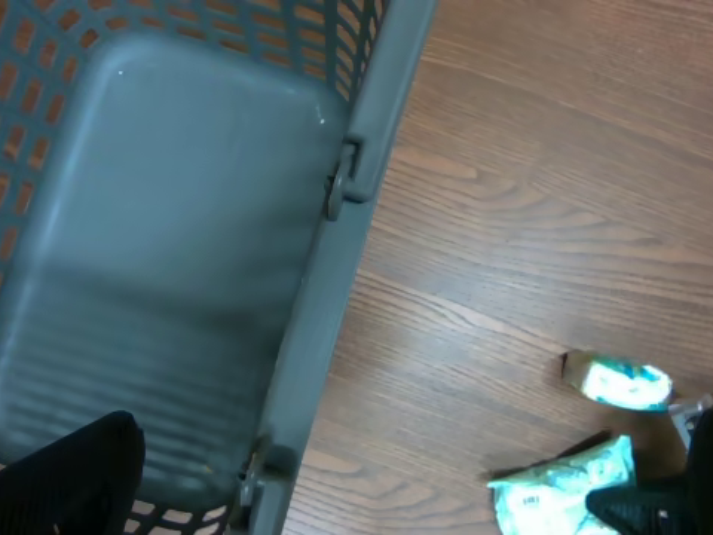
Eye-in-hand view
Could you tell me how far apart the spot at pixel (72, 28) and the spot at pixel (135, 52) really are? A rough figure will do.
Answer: Roughly 5 centimeters.
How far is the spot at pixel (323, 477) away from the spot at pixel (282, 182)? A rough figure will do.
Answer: Roughly 26 centimeters.
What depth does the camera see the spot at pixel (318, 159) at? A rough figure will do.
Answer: Roughly 42 centimeters.
